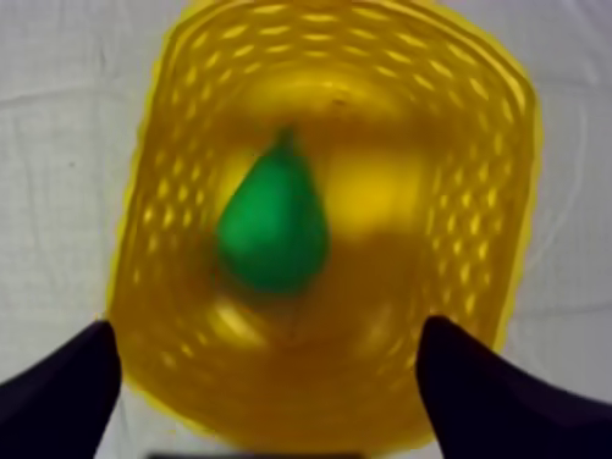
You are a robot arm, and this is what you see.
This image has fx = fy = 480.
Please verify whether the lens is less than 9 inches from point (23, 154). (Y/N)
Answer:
N
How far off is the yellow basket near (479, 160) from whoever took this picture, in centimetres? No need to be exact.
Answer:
25 centimetres
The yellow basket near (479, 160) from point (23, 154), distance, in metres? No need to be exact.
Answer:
0.30 metres
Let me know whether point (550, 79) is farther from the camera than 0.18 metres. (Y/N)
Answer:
Y
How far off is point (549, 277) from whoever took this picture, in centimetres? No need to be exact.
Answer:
31 centimetres
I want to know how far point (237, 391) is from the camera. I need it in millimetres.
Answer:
227 millimetres
